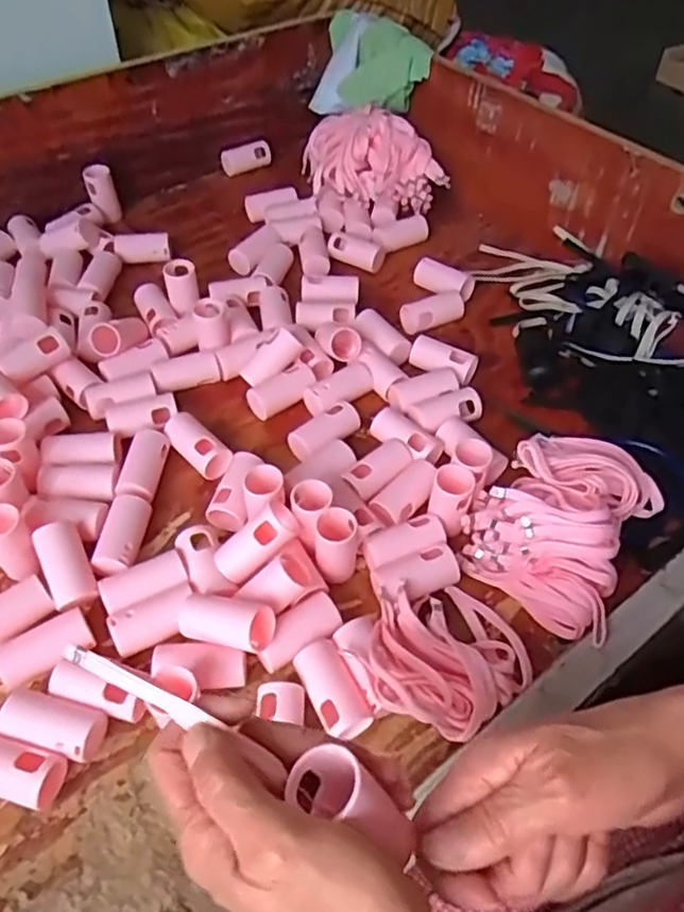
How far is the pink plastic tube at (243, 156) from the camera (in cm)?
91.5
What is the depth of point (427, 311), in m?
0.679
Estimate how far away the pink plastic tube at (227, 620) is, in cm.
44.5
